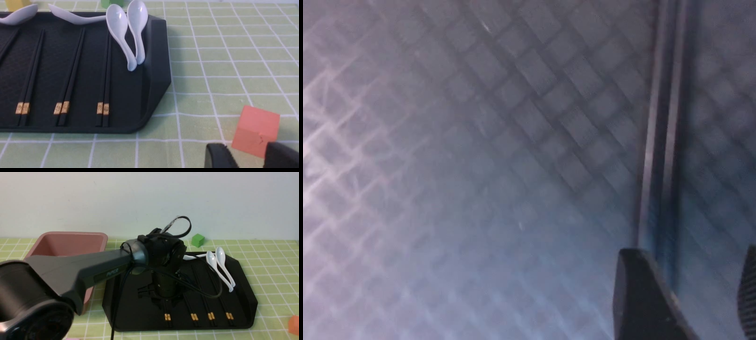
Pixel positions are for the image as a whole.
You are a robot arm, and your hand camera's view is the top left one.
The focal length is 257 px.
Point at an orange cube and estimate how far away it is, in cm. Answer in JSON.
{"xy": [255, 130], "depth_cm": 26.7}
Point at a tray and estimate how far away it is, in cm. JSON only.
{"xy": [153, 79], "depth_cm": 32.8}
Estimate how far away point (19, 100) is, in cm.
34.6
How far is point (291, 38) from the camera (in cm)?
46.7
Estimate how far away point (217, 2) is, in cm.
58.7
